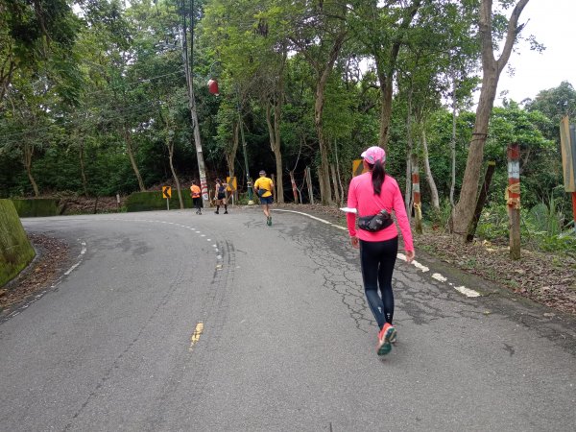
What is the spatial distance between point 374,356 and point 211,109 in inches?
992

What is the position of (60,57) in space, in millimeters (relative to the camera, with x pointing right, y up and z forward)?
(-5828, 4061, 10633)

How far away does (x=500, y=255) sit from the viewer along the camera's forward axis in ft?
23.9

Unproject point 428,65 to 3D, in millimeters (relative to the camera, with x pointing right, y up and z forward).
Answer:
(4823, 5152, 14266)

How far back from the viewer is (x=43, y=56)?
399 inches

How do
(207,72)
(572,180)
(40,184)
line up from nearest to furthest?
(572,180), (207,72), (40,184)

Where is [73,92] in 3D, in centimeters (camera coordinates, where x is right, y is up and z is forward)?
(-560, 322, 1086)

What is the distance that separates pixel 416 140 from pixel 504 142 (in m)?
5.41

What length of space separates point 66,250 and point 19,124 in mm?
21339

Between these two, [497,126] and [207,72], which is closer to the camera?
[497,126]

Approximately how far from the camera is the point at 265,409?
3254 millimetres

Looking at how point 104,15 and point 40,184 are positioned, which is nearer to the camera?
point 104,15

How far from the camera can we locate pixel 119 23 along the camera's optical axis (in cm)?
1077

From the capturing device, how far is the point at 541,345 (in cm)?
397

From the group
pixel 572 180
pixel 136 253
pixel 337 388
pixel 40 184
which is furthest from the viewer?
pixel 40 184

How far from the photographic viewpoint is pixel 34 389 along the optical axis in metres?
3.91

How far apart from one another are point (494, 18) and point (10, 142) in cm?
2926

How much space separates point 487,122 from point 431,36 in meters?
4.40

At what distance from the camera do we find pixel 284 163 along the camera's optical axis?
102 feet

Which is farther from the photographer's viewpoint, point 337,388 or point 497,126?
point 497,126

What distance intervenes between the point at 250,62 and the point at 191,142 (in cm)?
1208

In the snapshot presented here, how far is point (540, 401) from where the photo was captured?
10.2 ft

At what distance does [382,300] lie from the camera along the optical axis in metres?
4.24
